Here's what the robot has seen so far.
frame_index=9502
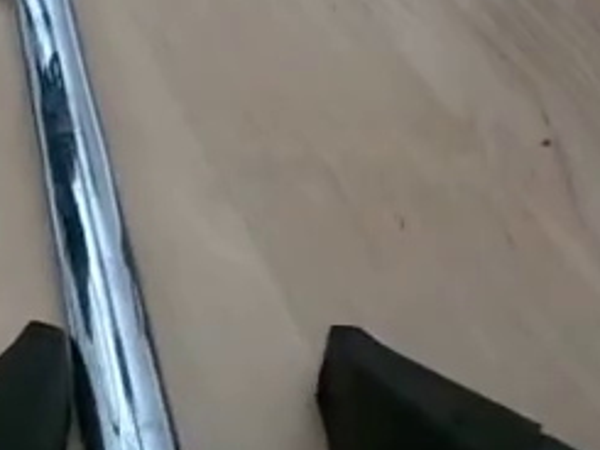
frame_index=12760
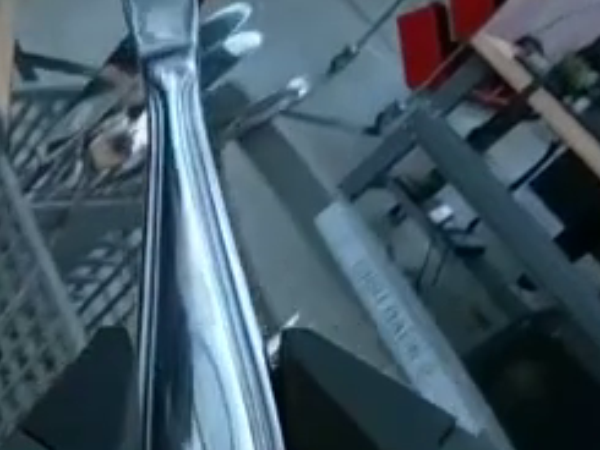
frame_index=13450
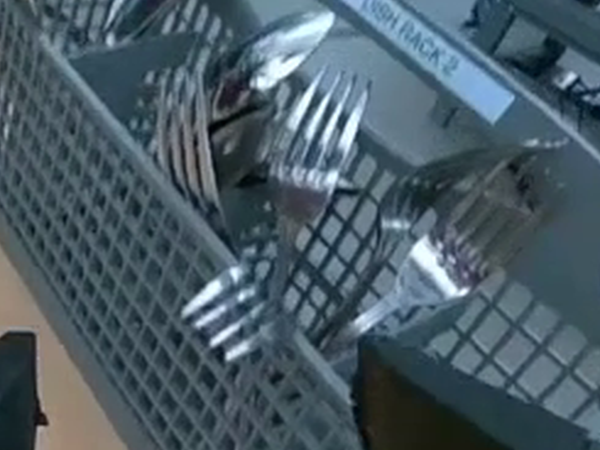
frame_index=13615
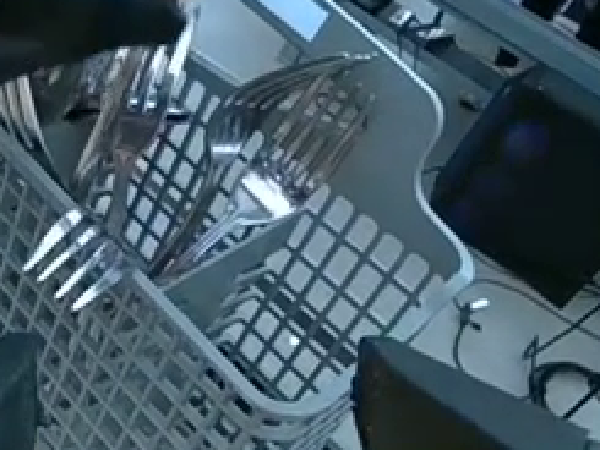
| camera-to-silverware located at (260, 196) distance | 306 mm |
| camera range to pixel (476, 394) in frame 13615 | 89 mm |
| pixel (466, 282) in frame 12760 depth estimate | 2959 mm |
